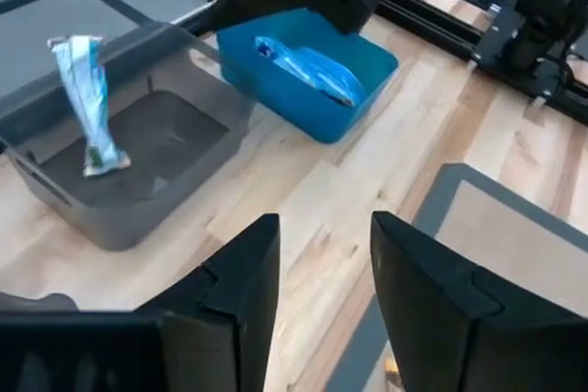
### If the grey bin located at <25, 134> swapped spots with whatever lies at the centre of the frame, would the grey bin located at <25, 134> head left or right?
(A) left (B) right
B

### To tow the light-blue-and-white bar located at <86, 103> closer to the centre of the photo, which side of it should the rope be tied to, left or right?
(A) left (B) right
B

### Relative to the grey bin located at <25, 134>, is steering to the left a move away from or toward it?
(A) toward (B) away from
A

